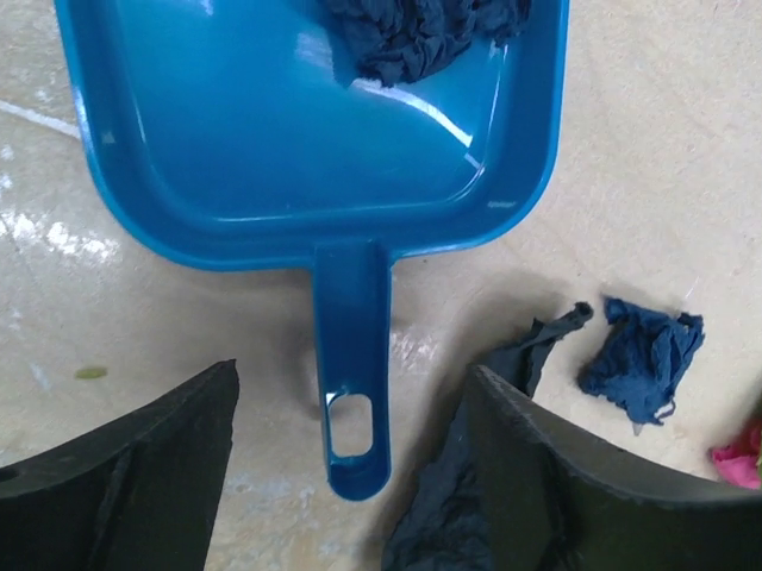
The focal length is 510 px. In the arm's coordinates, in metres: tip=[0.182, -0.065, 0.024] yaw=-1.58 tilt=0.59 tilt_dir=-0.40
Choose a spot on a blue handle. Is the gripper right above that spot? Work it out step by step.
Blue handle: at (350, 264)
Spot straight below the gripper: (350, 373)
Offset right in the image ≈ -0.001 m
Offset up in the image ≈ 0.035 m
Image right, in the arm's axes = (cos(yaw), sin(yaw)) = (cos(-1.58), sin(-1.58)) = (-0.009, -1.000)
Image up, in the arm's axes = (-sin(yaw), cos(yaw)) = (1.000, -0.009)
Move = offset right × image right + offset up × image up = -0.001 × (-0.009, -1.000) + 0.035 × (1.000, -0.009) = (0.035, 0.001) m
Goal = tip + move = (0.182, -0.065) + (0.035, 0.001) = (0.217, -0.064) m
Distance to move = √(0.035² + 0.001²) = 0.035 m
Lined up (within 0.02 m)? 0.035 ≥ 0.02, so no
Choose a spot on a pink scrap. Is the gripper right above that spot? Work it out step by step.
Pink scrap: at (736, 457)
Spot straight below the gripper: (350, 373)
Offset right in the image ≈ 0.176 m
Offset up in the image ≈ -0.067 m
Image right, in the arm's axes = (cos(yaw), sin(yaw)) = (cos(-1.58), sin(-1.58)) = (-0.009, -1.000)
Image up, in the arm's axes = (-sin(yaw), cos(yaw)) = (1.000, -0.009)
Move = offset right × image right + offset up × image up = 0.176 × (-0.009, -1.000) + (-0.067) × (1.000, -0.009) = (-0.069, -0.175) m
Goal = tip + move = (0.182, -0.065) + (-0.069, -0.175) = (0.113, -0.240) m
Distance to move = √((-0.069)² + (-0.175)²) = 0.188 m
Lined up (within 0.02 m)? 0.188 ≥ 0.02, so no
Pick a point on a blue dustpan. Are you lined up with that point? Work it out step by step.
Blue dustpan: at (274, 165)
Spot straight below the gripper: (350, 373)
Offset right in the image ≈ -0.018 m
Offset up in the image ≈ 0.058 m
Image right, in the arm's axes = (cos(yaw), sin(yaw)) = (cos(-1.58), sin(-1.58)) = (-0.009, -1.000)
Image up, in the arm's axes = (-sin(yaw), cos(yaw)) = (1.000, -0.009)
Move = offset right × image right + offset up × image up = -0.018 × (-0.009, -1.000) + 0.058 × (1.000, -0.009) = (0.058, 0.017) m
Goal = tip + move = (0.182, -0.065) + (0.058, 0.017) = (0.240, -0.048) m
Distance to move = √(0.058² + 0.017²) = 0.060 m
Lined up (within 0.02 m)? 0.060 ≥ 0.02, so no
